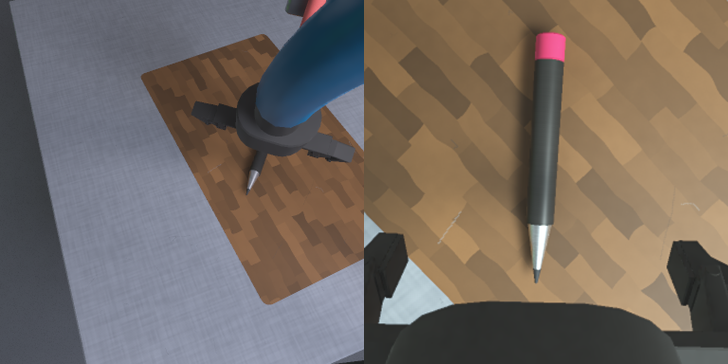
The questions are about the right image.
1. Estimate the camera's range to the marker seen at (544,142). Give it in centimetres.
21.8cm.
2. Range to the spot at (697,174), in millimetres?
Maybe 235mm.
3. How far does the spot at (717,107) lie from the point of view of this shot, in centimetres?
23.2cm.
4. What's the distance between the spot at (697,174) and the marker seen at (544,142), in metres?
The distance is about 0.097m.
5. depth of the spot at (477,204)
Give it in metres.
The depth is 0.239m.
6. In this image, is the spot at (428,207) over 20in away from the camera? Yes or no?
no
